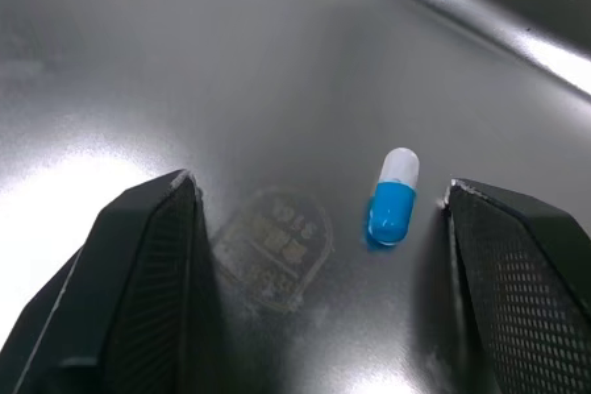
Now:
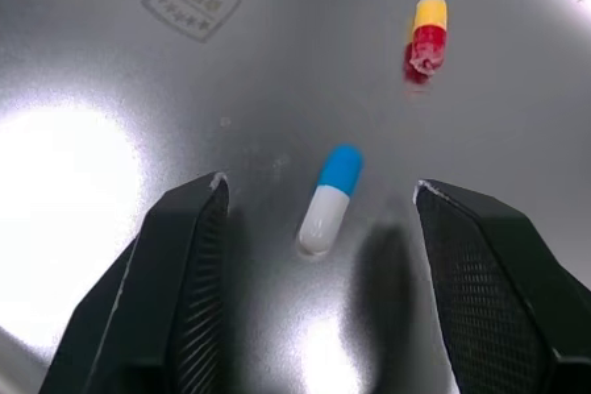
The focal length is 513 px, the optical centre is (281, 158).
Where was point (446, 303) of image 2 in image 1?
on the gripper
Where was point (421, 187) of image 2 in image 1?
on the gripper
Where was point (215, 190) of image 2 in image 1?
on the gripper
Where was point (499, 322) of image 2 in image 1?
on the gripper
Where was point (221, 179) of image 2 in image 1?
on the gripper
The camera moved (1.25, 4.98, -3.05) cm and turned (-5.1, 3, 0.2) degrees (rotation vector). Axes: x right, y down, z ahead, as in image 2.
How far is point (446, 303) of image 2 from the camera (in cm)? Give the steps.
In image 1: it moves with the camera, so can't triangulate
Estimated depth ≈ 9.7 cm
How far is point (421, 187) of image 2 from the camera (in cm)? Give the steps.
In image 1: it moves with the camera, so can't triangulate
Estimated depth ≈ 11.0 cm
